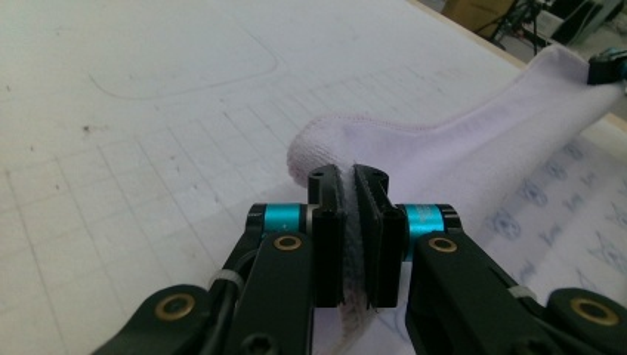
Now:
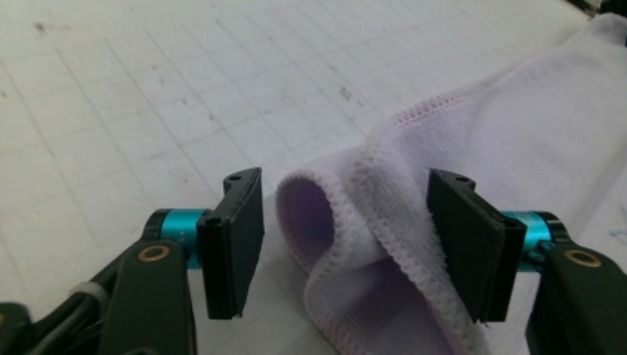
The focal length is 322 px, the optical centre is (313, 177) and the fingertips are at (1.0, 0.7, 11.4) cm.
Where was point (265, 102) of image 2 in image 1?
[261, 184]
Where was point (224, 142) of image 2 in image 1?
[226, 221]
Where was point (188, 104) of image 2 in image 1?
[198, 188]
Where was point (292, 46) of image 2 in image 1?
[286, 133]
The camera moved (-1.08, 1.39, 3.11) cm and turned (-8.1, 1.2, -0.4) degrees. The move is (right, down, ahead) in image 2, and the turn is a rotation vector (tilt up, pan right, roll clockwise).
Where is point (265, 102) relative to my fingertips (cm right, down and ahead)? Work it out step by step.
In image 1: (261, 184)
Lens distortion: small
Corrected for the turn = (261, 184) rotated by (8.1, -1.2, 0.4) degrees = (254, 138)
Disparity in y = 138 − 102 = 36 px
Pixels from centre = 138 − 177 = -39 px
Depth = (focal length × move down − pixels from centre × move ahead) ÷ disparity = (322 × 1.39 − (-39) × 3.11) ÷ 36 = (447.58 − (-121.29)) ÷ 36 = 568.87 ÷ 36 = 15.8 cm
Right of the camera = (x − centre x) × depth ÷ focal length = (265 − 313) × 15.8 ÷ 322 = -2.4 cm
Down from the camera = (y − centre y) × depth ÷ focal length = (102 − 177) × 15.8 ÷ 322 = -3.7 cm
From the fingertips = (right, down, depth) − fingertips = (-2.4, -3.7, 15.8) − (1.0, 0.7, 11.4) = (-3.4, -4.4, 4.4) cm
Between the fingers? no
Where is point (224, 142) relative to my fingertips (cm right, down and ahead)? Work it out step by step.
In image 1: (226, 221)
Lens distortion: small
Corrected for the turn = (226, 221) rotated by (8.1, -1.2, 0.4) degrees = (219, 175)
Disparity in y = 175 − 142 = 33 px
Pixels from centre = 175 − 177 = -2 px
Depth = (focal length × move down − pixels from centre × move ahead) ÷ disparity = (322 × 1.39 − (-2) × 3.11) ÷ 33 = (447.58 − (-6.22)) ÷ 33 = 453.8 ÷ 33 = 13.8 cm
Right of the camera = (x − centre x) × depth ÷ focal length = (224 − 313) × 13.8 ÷ 322 = -3.8 cm
Down from the camera = (y − centre y) × depth ÷ focal length = (142 − 177) × 13.8 ÷ 322 = -1.5 cm
From the fingertips = (right, down, depth) − fingertips = (-3.8, -1.5, 13.8) − (1.0, 0.7, 11.4) = (-4.8, -2.2, 2.4) cm
Between the fingers? no
